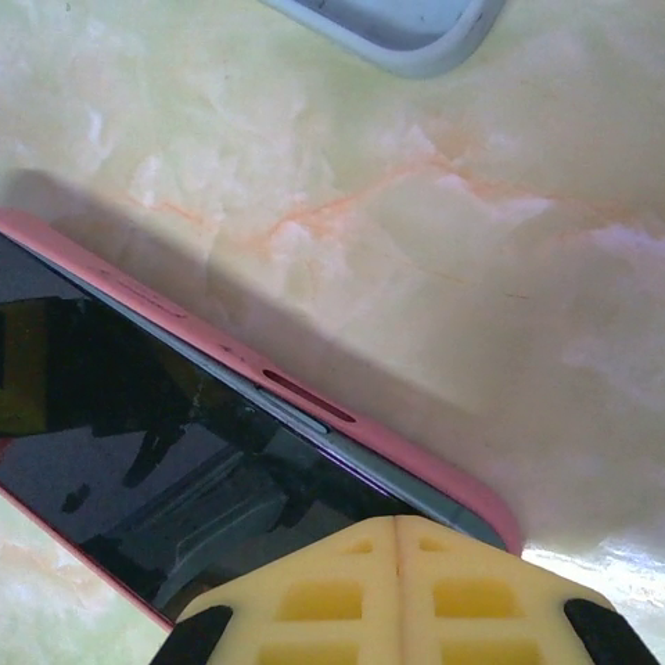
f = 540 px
Prompt: Which side of the image centre has room free of the phone @ (169, 456), left or right?
A: left B: right
Response: B

Prompt: Suppose the robot wants the pink case @ (21, 227) to leave its view as fast as possible. Should it rotate the camera right or left?
A: left B: right
Response: B

